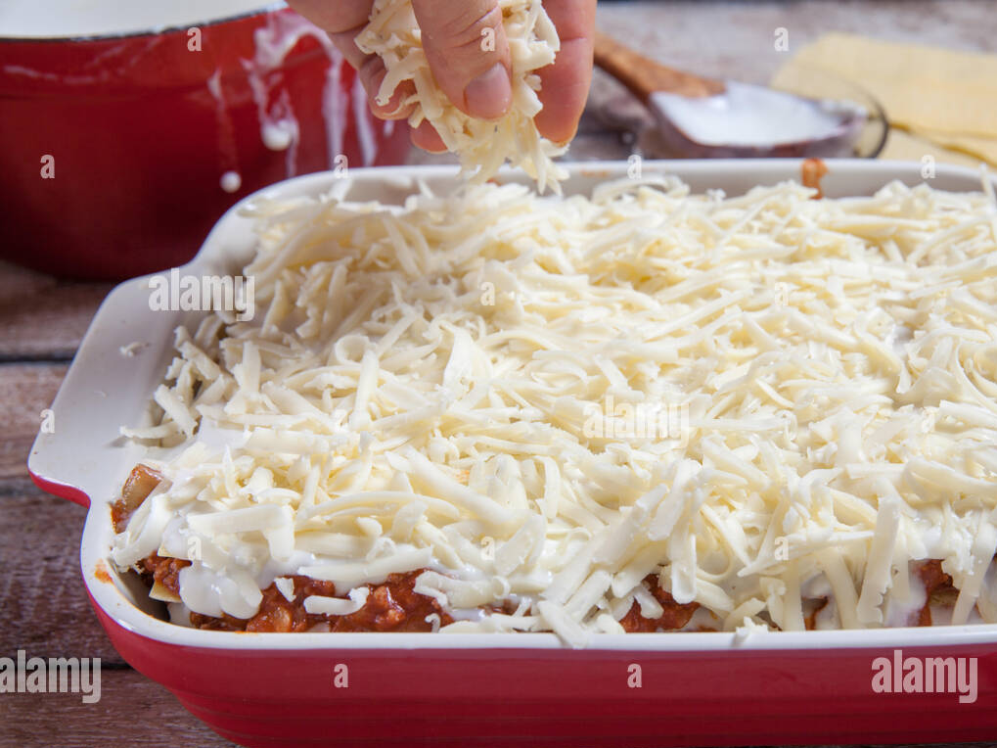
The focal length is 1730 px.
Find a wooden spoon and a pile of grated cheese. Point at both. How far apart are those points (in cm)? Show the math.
Wooden spoon: at (729, 110), depth ≈ 70.9 cm
Pile of grated cheese: at (631, 407), depth ≈ 47.9 cm
Offset across the image ≈ 13.6 cm
Depth offset = 70.9 - 47.9 = 23.0 cm
Distance = √(offset across the image² + depth offset²) = √(13.6² + 23.0²) = 26.7 cm
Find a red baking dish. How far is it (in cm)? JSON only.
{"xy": [670, 669], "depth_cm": 42.1}
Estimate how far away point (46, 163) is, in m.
0.611
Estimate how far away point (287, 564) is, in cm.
43.9
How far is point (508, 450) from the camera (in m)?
0.468
